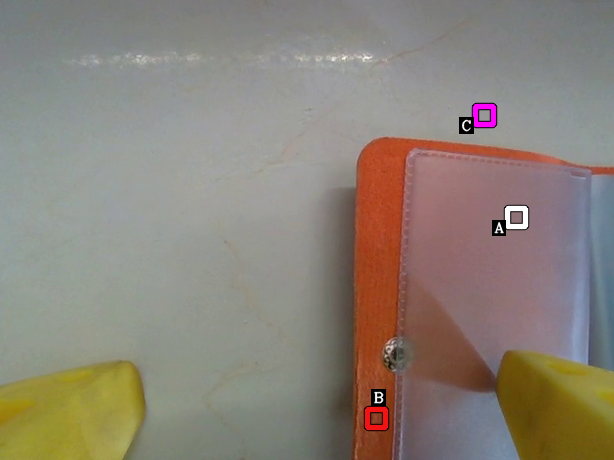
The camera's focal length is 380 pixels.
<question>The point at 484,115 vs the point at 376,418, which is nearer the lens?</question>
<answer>The point at 376,418.</answer>
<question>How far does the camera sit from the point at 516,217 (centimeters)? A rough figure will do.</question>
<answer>9 centimetres.</answer>
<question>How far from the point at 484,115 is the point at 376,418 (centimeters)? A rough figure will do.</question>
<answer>9 centimetres.</answer>
